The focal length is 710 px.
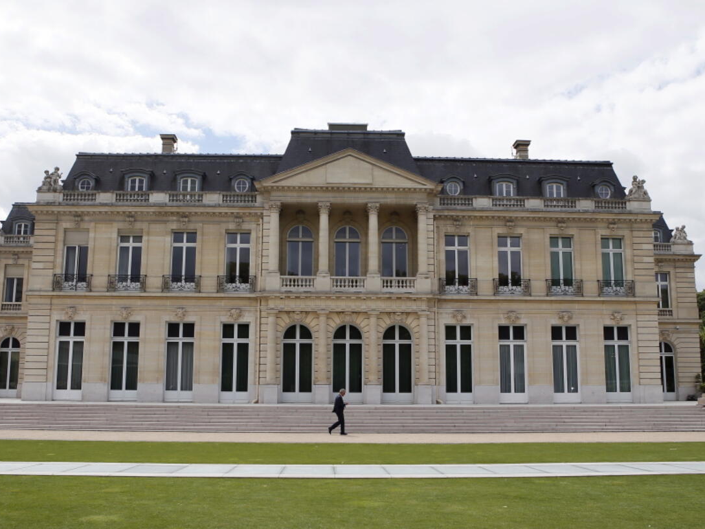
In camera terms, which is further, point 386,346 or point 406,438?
point 386,346

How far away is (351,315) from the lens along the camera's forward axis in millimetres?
37134

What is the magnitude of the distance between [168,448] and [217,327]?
17.3m

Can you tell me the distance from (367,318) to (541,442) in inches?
570

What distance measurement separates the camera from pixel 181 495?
40.3 feet

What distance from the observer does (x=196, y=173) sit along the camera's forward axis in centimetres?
4076

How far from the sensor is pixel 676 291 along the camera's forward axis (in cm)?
4889

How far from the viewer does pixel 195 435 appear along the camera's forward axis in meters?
26.4

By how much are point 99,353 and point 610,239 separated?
2885 centimetres

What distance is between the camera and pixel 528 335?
3899 cm

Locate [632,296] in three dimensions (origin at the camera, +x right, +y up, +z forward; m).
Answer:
(15.46, -1.75, 39.79)

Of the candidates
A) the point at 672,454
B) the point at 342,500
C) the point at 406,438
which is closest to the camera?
the point at 342,500

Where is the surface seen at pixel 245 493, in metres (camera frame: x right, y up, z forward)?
(-1.90, -4.04, 12.56)

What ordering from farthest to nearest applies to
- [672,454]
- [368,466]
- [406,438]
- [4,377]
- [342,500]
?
1. [4,377]
2. [406,438]
3. [672,454]
4. [368,466]
5. [342,500]

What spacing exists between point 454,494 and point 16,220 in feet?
144

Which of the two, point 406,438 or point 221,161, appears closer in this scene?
point 406,438

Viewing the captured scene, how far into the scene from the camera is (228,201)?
39346mm

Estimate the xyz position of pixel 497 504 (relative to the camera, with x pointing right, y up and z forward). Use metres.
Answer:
(2.38, -3.94, 11.81)

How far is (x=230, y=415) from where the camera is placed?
101ft

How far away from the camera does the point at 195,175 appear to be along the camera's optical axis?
40795 mm

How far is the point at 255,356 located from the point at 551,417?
15.3 metres

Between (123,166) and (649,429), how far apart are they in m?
30.8
